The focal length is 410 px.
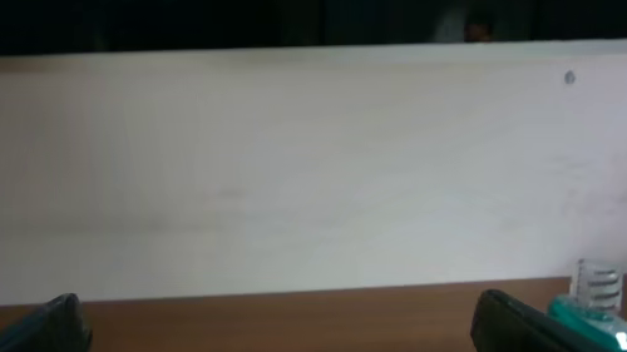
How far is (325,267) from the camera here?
671mm

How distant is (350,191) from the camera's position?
25.62 inches

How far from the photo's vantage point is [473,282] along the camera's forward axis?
2.309ft

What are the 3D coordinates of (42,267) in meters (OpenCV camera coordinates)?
(-0.432, 0.146, 0.616)

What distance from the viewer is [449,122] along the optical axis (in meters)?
0.648

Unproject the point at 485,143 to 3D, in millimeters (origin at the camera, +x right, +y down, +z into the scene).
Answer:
(271, -52, 661)

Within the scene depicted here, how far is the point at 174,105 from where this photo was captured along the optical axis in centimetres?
59.5

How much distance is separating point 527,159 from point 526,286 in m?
0.207

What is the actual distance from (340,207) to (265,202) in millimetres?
120

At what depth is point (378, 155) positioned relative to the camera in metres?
0.645

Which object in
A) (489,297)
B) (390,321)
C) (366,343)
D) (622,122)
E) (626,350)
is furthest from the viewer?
(622,122)

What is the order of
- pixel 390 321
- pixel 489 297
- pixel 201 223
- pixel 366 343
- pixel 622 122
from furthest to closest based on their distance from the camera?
pixel 622 122
pixel 201 223
pixel 390 321
pixel 366 343
pixel 489 297

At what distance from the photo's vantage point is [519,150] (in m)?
0.670

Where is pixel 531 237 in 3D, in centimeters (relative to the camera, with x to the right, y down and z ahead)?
(36.0, 10.2, 70.2)

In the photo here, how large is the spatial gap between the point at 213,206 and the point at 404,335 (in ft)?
1.085

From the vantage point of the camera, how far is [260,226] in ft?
2.115

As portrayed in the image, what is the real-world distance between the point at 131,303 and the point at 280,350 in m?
0.272

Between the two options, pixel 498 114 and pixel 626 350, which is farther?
pixel 498 114

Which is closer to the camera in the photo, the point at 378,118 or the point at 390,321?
the point at 390,321

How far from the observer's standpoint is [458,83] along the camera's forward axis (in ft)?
2.094

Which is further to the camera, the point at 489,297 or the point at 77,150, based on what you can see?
the point at 77,150

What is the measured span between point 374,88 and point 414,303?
0.333m

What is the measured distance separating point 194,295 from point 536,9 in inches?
28.43
